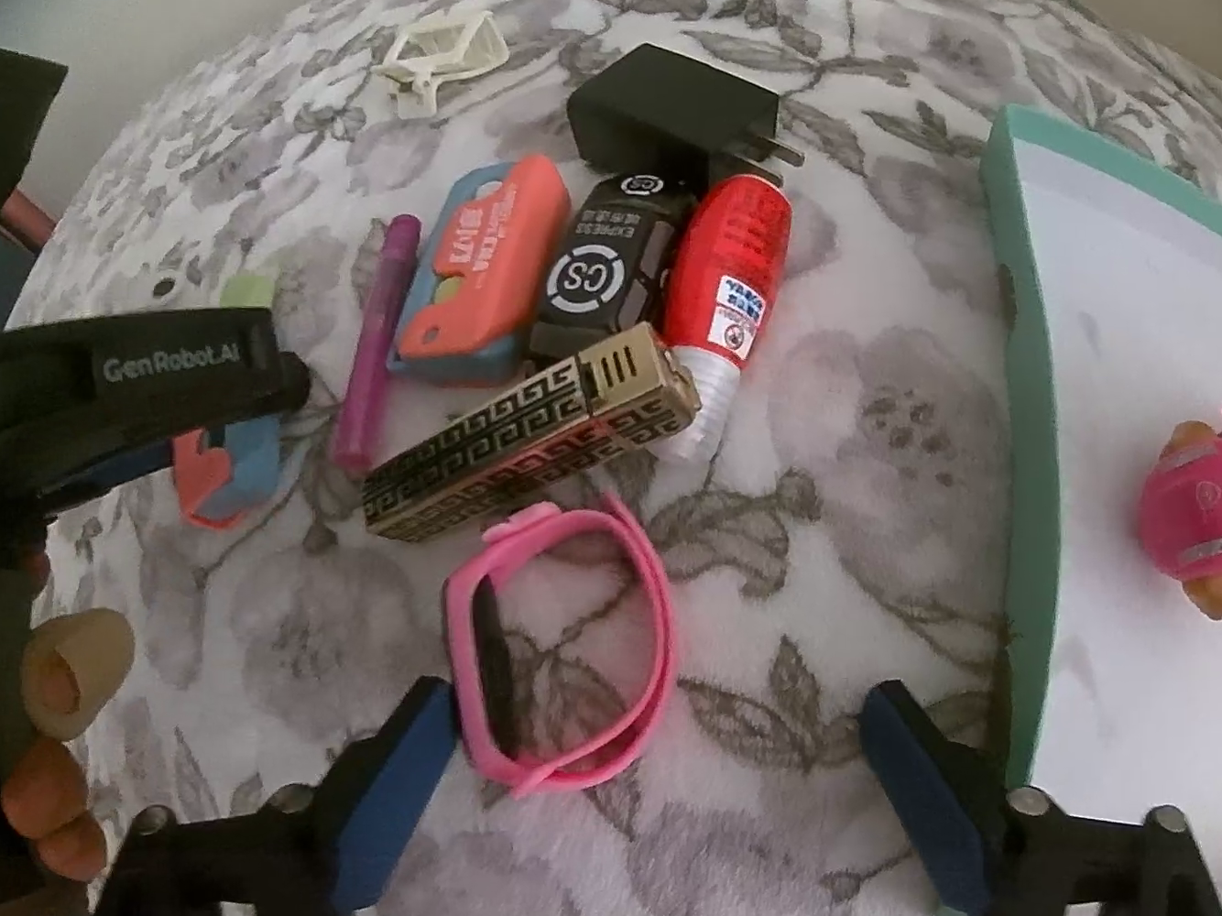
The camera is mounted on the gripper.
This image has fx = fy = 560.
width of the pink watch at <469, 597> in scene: 5.1 cm
